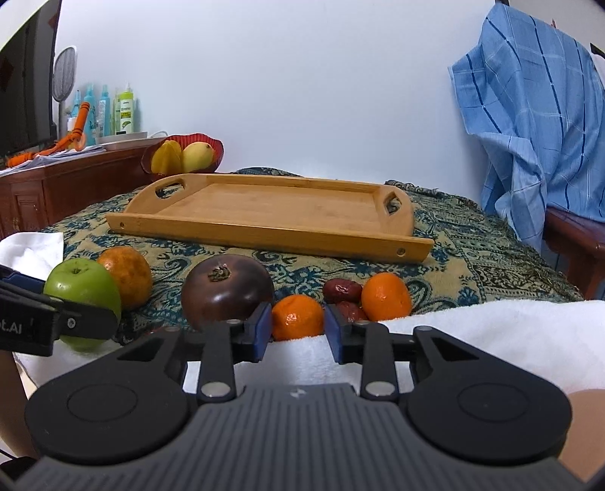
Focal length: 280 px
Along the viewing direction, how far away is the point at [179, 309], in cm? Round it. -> about 20 centimetres
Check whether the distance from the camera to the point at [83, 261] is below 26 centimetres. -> yes
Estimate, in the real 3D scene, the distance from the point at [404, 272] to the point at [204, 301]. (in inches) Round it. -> about 7 inches
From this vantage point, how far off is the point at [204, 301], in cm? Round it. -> about 16 centimetres
